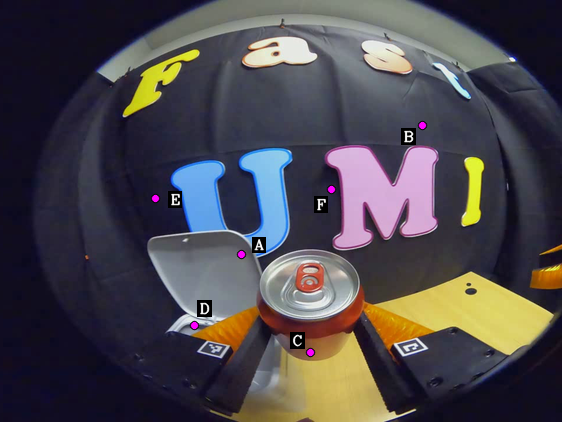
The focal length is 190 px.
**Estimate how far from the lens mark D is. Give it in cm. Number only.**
27.0

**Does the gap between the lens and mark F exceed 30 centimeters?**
yes

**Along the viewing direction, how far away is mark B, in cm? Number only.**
39.5

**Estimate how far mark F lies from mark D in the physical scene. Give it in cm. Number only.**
47.5

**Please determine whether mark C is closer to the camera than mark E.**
yes

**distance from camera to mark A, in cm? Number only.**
24.7

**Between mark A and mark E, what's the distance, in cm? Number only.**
43.0

